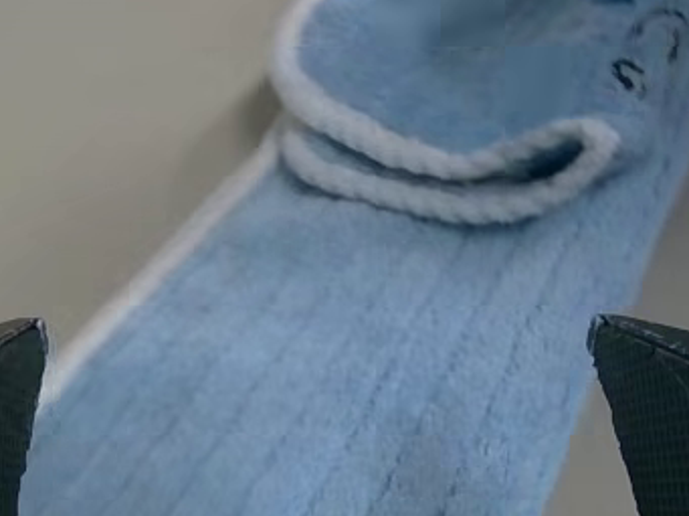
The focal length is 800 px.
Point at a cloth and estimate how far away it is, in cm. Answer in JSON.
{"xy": [298, 450], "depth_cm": 16.0}
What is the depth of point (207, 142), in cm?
25.2
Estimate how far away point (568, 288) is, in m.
0.18
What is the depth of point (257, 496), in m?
0.15
